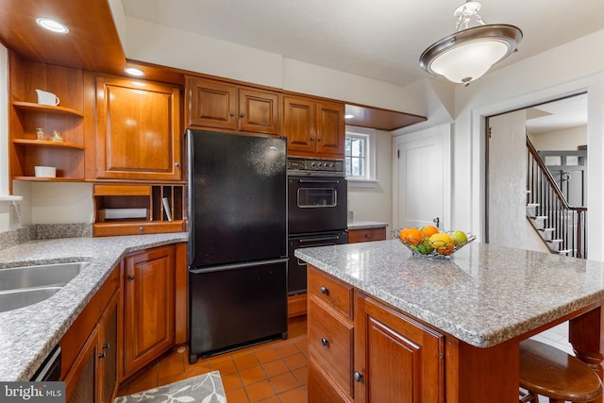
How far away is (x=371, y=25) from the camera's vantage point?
2064mm

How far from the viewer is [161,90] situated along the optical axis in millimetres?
2293

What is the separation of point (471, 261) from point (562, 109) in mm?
4427

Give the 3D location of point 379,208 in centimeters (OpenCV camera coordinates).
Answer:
(107, 9, 387)

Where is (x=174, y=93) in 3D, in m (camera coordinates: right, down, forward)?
(-1.06, -0.89, 2.33)

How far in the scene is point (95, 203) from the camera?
218 centimetres

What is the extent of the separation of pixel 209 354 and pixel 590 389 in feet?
6.89

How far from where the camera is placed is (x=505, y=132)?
12.0ft

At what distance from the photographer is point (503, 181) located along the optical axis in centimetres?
355

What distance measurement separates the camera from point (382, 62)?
266 centimetres

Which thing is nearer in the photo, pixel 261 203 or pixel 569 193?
pixel 261 203

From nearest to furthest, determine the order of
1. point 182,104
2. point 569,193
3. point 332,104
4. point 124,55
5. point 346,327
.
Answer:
point 346,327 < point 124,55 < point 182,104 < point 332,104 < point 569,193

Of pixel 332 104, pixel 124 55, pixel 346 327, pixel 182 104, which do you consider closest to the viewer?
pixel 346 327

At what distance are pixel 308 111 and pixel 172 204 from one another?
1492 millimetres

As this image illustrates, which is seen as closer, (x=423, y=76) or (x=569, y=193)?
(x=423, y=76)

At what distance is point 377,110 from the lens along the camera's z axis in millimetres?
3053

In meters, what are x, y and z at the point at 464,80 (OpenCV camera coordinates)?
(0.80, -0.60, 1.39)

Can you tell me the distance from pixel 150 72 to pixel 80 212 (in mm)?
1213

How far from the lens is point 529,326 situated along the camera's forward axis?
72 cm

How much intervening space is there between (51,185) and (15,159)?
0.31 m

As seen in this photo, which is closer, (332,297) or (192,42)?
(332,297)

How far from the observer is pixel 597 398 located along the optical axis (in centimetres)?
96

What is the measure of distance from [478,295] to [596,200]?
2201mm
